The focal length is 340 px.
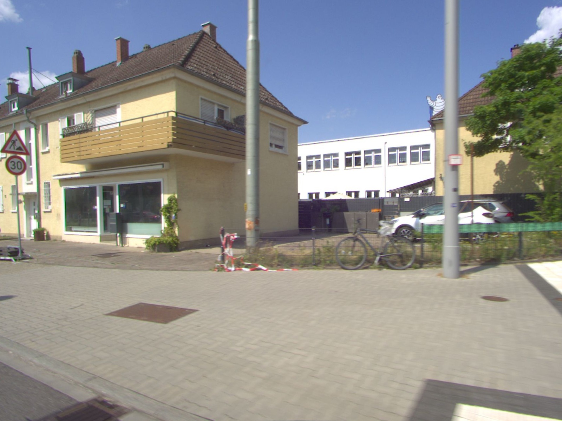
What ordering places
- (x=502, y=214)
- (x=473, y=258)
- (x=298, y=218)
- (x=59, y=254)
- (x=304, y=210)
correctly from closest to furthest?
(x=473, y=258) → (x=59, y=254) → (x=502, y=214) → (x=298, y=218) → (x=304, y=210)

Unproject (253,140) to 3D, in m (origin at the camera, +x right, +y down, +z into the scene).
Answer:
(-0.68, -1.71, 8.81)

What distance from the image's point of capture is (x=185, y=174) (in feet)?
43.6

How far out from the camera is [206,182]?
46.3 feet

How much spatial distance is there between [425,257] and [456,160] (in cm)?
239

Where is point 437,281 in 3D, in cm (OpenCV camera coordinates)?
(298, 130, 641)

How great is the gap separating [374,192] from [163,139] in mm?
36661

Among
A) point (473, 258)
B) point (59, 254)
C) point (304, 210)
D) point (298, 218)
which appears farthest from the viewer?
point (304, 210)

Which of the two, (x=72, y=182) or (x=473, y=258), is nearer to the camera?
(x=473, y=258)

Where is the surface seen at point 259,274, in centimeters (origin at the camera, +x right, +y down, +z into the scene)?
(-46, 135, 759)

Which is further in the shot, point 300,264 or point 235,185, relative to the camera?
point 235,185

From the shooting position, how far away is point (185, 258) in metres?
10.9

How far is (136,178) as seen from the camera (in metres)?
14.2

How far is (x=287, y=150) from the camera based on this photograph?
19.3 metres

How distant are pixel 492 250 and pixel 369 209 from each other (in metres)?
12.0

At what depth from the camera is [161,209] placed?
13195mm

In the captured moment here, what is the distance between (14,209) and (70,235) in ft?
19.2

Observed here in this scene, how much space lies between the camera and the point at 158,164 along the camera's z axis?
13.1 metres

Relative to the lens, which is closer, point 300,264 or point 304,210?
point 300,264

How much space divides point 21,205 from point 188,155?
1284 centimetres

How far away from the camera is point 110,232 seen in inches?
628

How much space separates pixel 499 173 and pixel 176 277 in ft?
58.1

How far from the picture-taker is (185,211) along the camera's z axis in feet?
43.5
